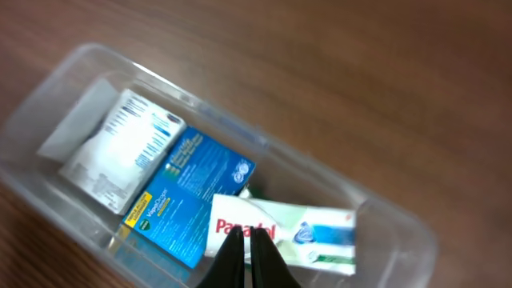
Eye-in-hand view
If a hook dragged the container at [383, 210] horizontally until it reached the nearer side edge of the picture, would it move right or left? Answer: right
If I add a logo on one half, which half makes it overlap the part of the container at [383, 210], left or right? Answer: right
